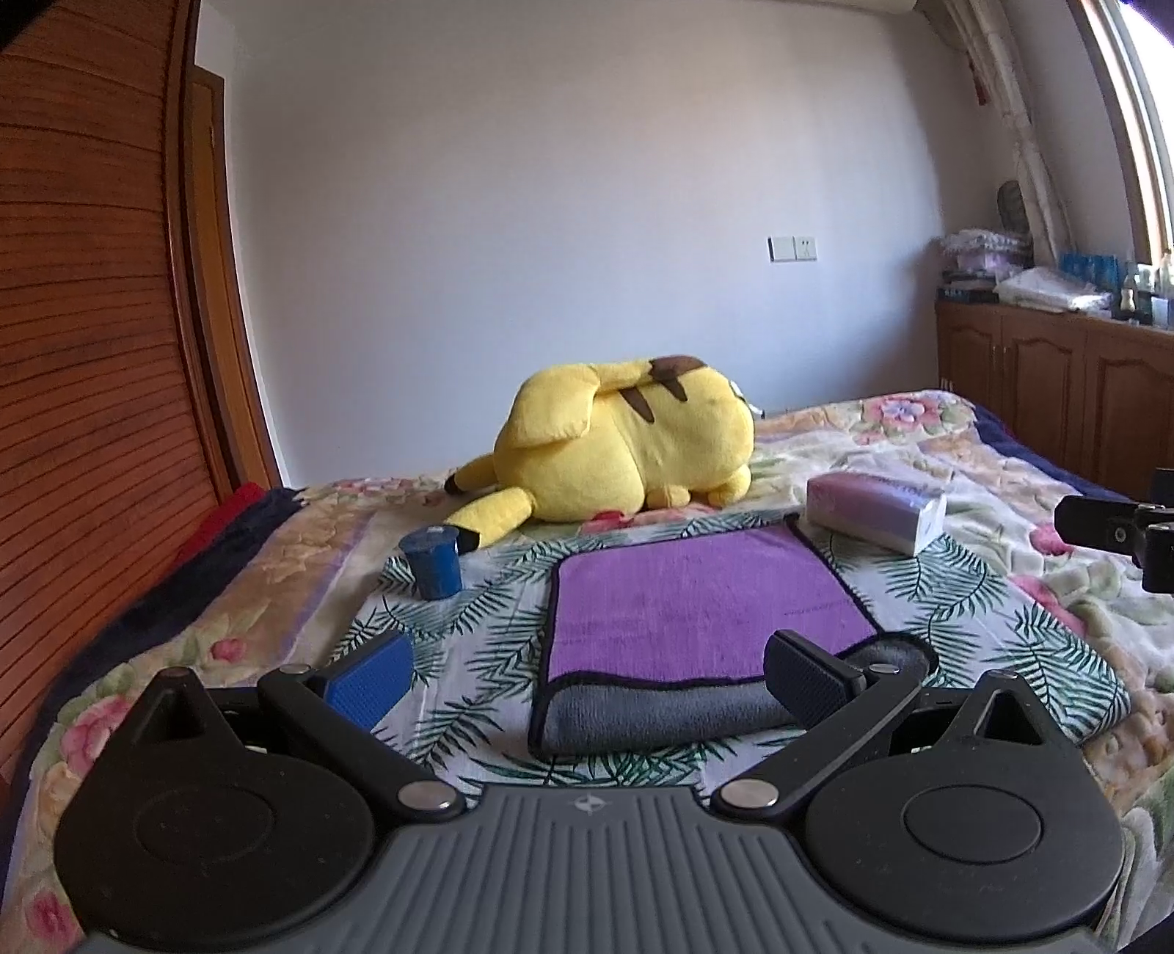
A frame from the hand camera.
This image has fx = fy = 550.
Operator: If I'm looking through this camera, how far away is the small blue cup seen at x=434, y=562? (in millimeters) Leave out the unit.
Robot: 530
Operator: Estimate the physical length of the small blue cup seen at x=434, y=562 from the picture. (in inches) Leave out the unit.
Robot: 3.0
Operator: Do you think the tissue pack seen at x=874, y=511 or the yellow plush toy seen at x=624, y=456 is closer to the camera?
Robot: tissue pack
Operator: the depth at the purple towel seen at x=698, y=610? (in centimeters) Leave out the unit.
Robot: 46.2
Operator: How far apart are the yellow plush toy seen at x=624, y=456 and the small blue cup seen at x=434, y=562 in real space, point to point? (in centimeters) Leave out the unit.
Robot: 30.4
